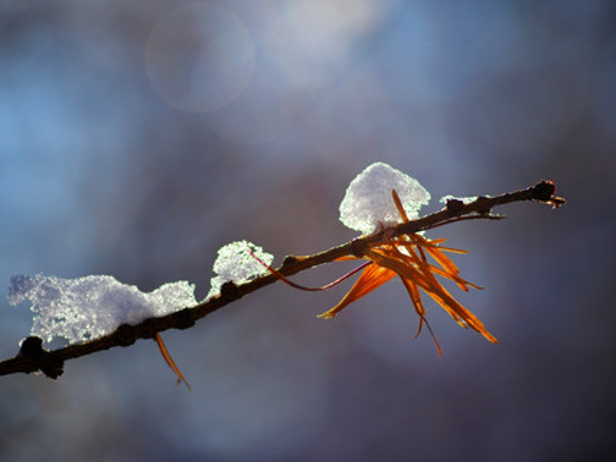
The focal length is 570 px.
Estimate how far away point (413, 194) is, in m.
0.099
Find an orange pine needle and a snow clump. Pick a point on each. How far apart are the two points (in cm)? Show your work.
Orange pine needle: at (414, 276), depth ≈ 9.0 cm
Snow clump: at (238, 264), depth ≈ 9.2 cm
Gap in the image plane ≈ 2.8 cm
Depth gap = 9.2 − 9.0 = 0.2 cm
Distance = √(gap in the image plane² + depth gap²) = √(2.8² + 0.2²) = 2.8 cm
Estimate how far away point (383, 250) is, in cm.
9.1
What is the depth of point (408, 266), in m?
0.090
